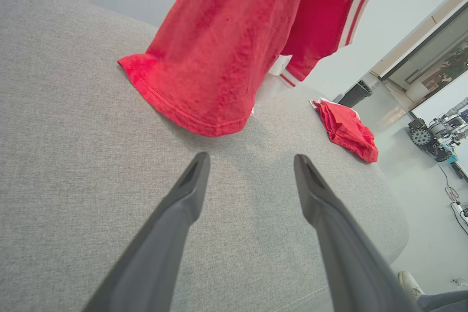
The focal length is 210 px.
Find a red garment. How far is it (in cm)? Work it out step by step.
Position in the image: (350, 134)
Edges: (322, 99), (371, 162)
Apparent span = √((371 - 322)² + (162 - 99)²) = 80 px
Actual span ≈ 19.0 cm
Distance = focal length · actual span / apparent span = 210 · 19.0 / 80 = 49.9 cm
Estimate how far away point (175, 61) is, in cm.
24.5
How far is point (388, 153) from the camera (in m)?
1.81
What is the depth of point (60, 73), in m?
0.21
